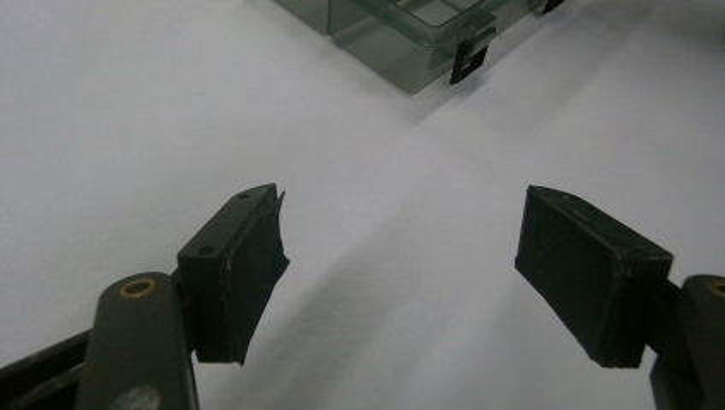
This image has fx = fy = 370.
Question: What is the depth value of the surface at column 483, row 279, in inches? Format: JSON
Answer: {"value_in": 5.9}

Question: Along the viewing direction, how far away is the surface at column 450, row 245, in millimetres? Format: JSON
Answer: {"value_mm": 157}

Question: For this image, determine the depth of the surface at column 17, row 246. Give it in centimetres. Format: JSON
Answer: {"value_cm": 13.5}

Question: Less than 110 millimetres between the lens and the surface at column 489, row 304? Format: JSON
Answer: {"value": false}

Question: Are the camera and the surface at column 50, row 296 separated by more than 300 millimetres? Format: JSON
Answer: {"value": false}

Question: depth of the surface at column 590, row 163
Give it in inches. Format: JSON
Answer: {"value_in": 7.7}

